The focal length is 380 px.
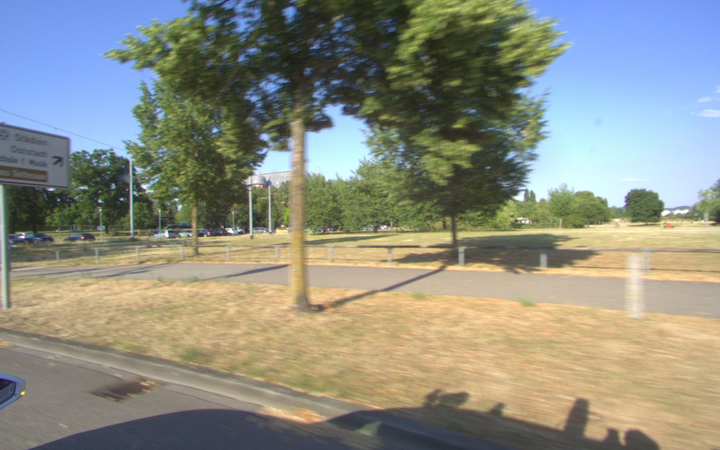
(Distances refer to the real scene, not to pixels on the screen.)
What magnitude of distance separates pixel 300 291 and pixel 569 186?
74737 mm

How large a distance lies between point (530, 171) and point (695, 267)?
5.08m

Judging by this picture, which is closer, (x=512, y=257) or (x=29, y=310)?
(x=29, y=310)

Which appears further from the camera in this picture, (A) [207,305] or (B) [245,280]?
(B) [245,280]

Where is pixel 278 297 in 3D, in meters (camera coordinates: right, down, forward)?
(-1.71, 1.46, 7.87)

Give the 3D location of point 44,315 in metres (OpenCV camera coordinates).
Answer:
(-5.26, 1.46, 6.22)

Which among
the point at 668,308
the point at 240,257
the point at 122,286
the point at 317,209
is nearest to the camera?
the point at 668,308

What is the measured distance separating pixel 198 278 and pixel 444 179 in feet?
23.4

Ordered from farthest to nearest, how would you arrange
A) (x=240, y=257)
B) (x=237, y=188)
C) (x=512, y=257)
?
(x=237, y=188) > (x=240, y=257) > (x=512, y=257)

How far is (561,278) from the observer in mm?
9302

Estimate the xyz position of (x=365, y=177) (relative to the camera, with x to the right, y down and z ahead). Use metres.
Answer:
(0.75, -5.96, 49.75)

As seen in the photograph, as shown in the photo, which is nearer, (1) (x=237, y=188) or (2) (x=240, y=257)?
(2) (x=240, y=257)

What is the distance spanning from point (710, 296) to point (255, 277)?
10271mm

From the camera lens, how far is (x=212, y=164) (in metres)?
20.5

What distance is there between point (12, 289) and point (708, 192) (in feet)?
249

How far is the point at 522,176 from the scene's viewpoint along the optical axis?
1298 centimetres

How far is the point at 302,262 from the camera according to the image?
6.11 metres

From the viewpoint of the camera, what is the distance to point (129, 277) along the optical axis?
37.4 ft

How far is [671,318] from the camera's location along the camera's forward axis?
552 cm

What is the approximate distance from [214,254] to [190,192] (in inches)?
119

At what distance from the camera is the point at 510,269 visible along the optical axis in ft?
35.9

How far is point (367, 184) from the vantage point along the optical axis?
4573 cm

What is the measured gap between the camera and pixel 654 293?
24.2 feet
